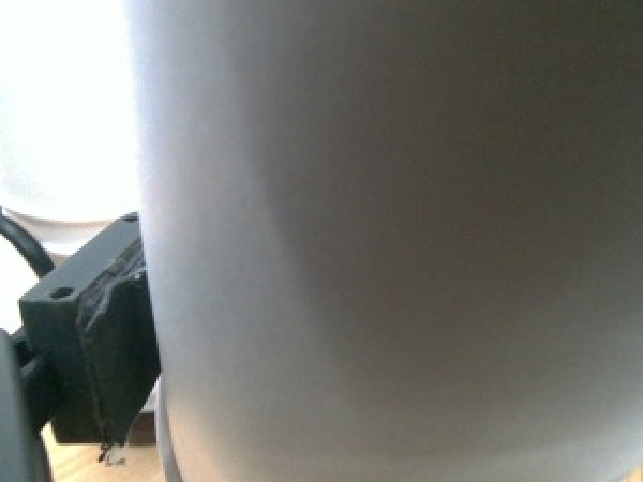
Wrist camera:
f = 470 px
In terms of depth, which comes first from the camera: point (457, 33) or point (281, 468)?
Answer:
Point (457, 33)
In terms of depth, which comes first from the camera: point (80, 219) or point (526, 440)?
Answer:
Point (526, 440)
In terms of depth, which comes first from the camera: point (142, 455) or point (65, 166)?
Answer:
Point (65, 166)
what is distance of point (71, 86) to the camera
Answer:
15.2 centimetres
